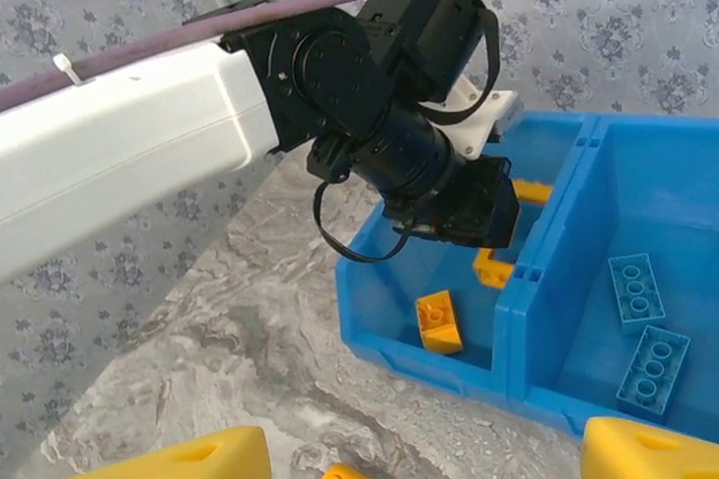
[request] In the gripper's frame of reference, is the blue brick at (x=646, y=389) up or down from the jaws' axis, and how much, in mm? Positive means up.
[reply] -177
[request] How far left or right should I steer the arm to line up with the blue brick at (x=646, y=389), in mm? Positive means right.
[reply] 162
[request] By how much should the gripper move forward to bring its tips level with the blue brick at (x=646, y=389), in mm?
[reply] 223
